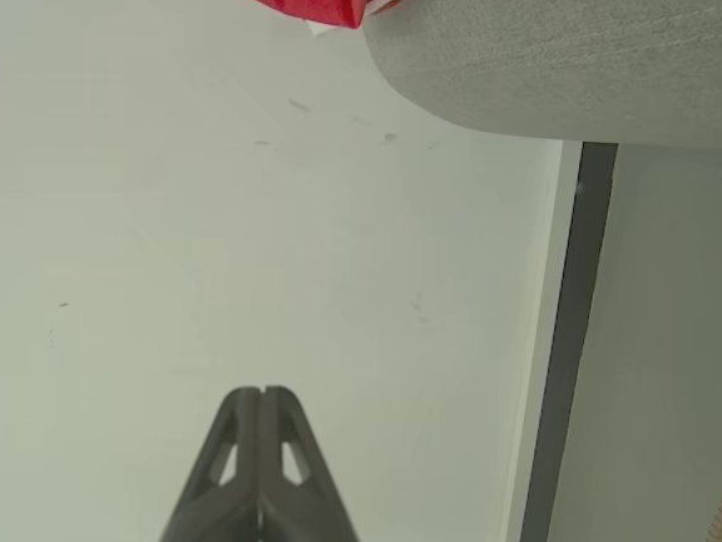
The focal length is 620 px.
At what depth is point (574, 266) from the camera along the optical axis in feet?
2.302

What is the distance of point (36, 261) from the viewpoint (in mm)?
585

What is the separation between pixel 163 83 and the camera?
1.884 feet

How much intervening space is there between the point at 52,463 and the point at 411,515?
0.446 metres

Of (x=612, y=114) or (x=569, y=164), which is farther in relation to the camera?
(x=569, y=164)

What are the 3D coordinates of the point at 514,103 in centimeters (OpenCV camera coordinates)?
(8.1, -8.7, 35.8)

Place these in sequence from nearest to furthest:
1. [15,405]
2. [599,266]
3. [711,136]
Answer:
[711,136]
[15,405]
[599,266]

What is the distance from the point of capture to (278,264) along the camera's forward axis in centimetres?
63.9

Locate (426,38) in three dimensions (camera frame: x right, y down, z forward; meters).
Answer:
(0.035, -0.127, 0.374)

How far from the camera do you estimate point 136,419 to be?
64.9 centimetres

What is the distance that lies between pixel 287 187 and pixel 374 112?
0.349ft

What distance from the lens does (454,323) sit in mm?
698

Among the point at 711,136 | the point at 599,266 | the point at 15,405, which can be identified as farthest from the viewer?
the point at 599,266

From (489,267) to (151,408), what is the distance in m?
0.401

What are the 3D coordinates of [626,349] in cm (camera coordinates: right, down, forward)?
(28.9, 8.7, 69.9)

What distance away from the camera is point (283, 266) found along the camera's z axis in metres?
0.641

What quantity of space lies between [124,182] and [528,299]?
44.2cm

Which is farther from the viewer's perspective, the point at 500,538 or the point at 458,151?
the point at 500,538

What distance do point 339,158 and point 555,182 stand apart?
22.7 cm

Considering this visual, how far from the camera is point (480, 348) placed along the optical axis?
2.335ft

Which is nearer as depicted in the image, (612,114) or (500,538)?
(612,114)

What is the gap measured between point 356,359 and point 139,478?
0.956ft

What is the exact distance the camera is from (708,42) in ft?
0.670
